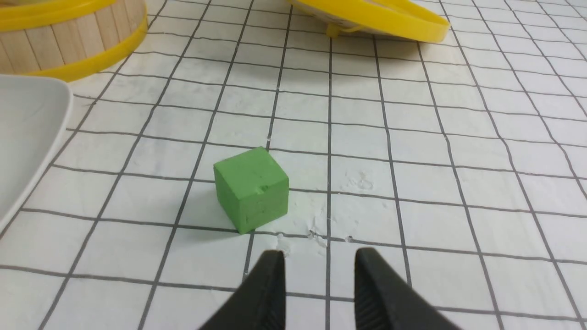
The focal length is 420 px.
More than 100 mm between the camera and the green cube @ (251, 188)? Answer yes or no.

yes

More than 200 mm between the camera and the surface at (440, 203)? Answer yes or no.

yes

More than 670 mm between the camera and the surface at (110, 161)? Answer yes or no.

no

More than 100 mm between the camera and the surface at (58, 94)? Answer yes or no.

yes

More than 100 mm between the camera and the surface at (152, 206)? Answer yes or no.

yes

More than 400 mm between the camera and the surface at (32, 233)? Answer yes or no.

no

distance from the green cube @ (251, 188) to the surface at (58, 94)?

roughly 182 mm

